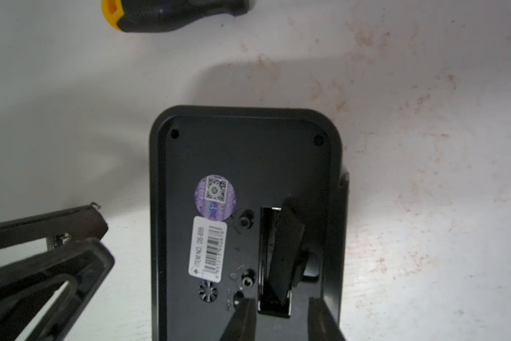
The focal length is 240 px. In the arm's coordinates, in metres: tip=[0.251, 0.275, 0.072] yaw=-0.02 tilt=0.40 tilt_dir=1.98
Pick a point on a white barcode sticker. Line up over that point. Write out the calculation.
White barcode sticker: pixel (208, 230)
Where the gripper would land: (288, 276)
Offset right in the picture ≈ -0.044 m
Offset up in the picture ≈ 0.017 m
Picture right, in the arm's axes = (cos(yaw), sin(yaw)) = (cos(-0.02), sin(-0.02)) = (1.000, -0.020)
Picture up, in the arm's axes = (-sin(yaw), cos(yaw)) = (0.020, 1.000)
Move = offset right × picture right + offset up × picture up = -0.044 × (1.000, -0.020) + 0.017 × (0.020, 1.000) = (-0.044, 0.018) m
New position = tip + move = (0.251, 0.275) + (-0.044, 0.018) = (0.207, 0.293) m
Distance to move = √((-0.044)² + 0.018²) = 0.048 m
Lined up before moving (within 0.02 m)? 0.048 ≥ 0.02, so no
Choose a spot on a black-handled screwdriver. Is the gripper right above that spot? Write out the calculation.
Black-handled screwdriver: pixel (155, 4)
Where the gripper would land: (288, 276)
Offset right in the picture ≈ -0.080 m
Offset up in the picture ≈ 0.133 m
Picture right, in the arm's axes = (cos(yaw), sin(yaw)) = (cos(-0.02), sin(-0.02)) = (1.000, -0.020)
Picture up, in the arm's axes = (-sin(yaw), cos(yaw)) = (0.020, 1.000)
Move = offset right × picture right + offset up × picture up = -0.080 × (1.000, -0.020) + 0.133 × (0.020, 1.000) = (-0.077, 0.135) m
New position = tip + move = (0.251, 0.275) + (-0.077, 0.135) = (0.174, 0.410) m
Distance to move = √((-0.077)² + 0.135²) = 0.155 m
Lined up (within 0.02 m)? 0.155 ≥ 0.02, so no
